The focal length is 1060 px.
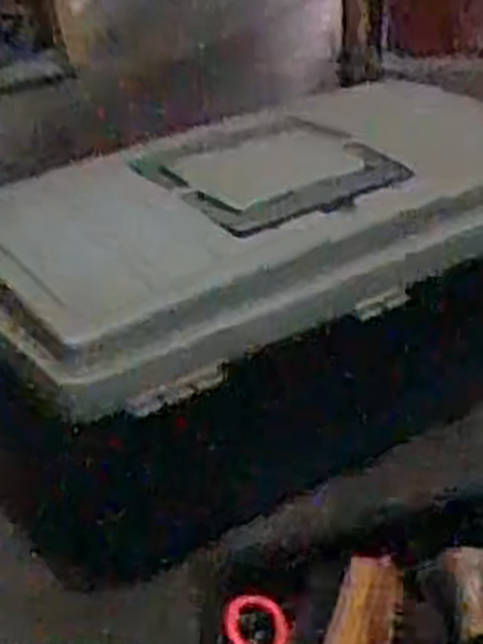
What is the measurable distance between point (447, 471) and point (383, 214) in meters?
0.19

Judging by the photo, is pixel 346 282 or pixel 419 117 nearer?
pixel 346 282

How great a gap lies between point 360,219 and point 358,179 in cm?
3.7

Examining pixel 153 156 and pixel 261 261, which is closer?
pixel 261 261

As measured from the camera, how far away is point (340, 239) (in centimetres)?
71.8

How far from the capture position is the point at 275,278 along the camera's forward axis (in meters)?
0.68

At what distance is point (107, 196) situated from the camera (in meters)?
0.72

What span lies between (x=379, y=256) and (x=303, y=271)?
6.4 centimetres

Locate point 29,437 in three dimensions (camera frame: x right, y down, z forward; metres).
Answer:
(-0.139, 0.076, 0.696)

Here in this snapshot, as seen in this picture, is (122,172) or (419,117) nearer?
(122,172)

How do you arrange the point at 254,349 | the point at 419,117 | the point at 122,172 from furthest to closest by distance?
the point at 419,117 > the point at 122,172 > the point at 254,349

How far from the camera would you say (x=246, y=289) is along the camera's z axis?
26.46 inches

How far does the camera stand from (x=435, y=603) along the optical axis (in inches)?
15.56

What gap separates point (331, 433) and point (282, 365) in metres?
0.07

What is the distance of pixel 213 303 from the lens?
0.66m

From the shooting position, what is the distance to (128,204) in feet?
2.36

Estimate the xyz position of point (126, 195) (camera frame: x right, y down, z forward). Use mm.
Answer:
(-77, -85, 728)

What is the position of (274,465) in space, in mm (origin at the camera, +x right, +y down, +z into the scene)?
(23, 99, 726)

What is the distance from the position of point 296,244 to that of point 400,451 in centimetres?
16.9

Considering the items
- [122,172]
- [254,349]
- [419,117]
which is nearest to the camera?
[254,349]

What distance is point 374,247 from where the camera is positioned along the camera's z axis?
728 mm

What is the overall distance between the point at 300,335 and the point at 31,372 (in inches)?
6.84

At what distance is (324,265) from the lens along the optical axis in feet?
2.31
